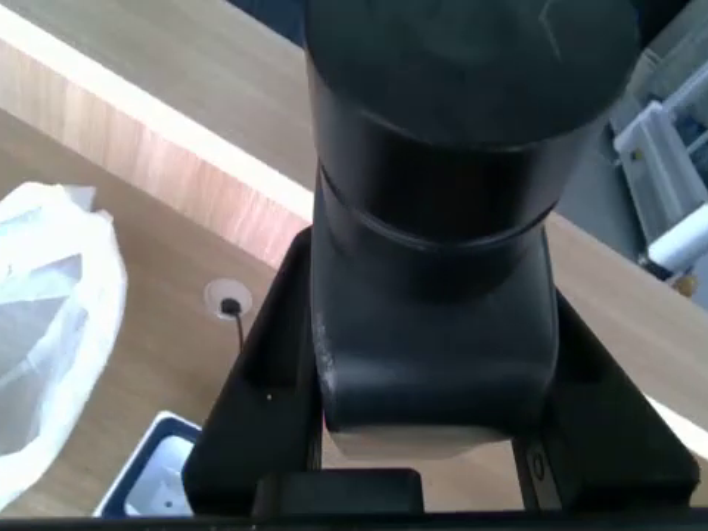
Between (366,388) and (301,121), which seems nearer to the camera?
(366,388)

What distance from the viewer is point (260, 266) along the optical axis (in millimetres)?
532

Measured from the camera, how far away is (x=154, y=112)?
306 millimetres

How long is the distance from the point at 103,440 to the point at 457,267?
16.22 inches

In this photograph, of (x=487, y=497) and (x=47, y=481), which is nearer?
(x=47, y=481)

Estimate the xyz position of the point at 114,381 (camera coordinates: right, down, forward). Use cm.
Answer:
(-20.7, 10.0, 41.1)

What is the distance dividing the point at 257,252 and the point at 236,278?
35 millimetres

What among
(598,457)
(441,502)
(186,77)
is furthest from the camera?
(441,502)

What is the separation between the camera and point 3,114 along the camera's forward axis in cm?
50.7

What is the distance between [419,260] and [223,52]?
35.9 centimetres

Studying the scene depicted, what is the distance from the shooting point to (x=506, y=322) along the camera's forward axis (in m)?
0.073

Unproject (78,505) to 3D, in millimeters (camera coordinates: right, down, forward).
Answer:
(-206, 180, 355)

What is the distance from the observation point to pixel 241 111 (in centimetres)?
33.0

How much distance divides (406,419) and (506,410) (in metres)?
0.016

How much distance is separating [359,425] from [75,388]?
372 millimetres

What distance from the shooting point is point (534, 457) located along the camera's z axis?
3.33 inches

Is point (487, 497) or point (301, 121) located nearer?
point (301, 121)

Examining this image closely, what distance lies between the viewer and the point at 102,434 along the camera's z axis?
0.386 meters

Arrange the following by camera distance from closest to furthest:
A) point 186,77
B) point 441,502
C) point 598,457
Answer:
point 598,457
point 186,77
point 441,502

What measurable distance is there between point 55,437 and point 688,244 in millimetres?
2886

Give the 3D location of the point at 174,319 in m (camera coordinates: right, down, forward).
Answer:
(-0.174, 0.052, 0.463)

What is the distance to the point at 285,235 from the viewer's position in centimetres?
49.6

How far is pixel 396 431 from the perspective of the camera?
8.1 centimetres
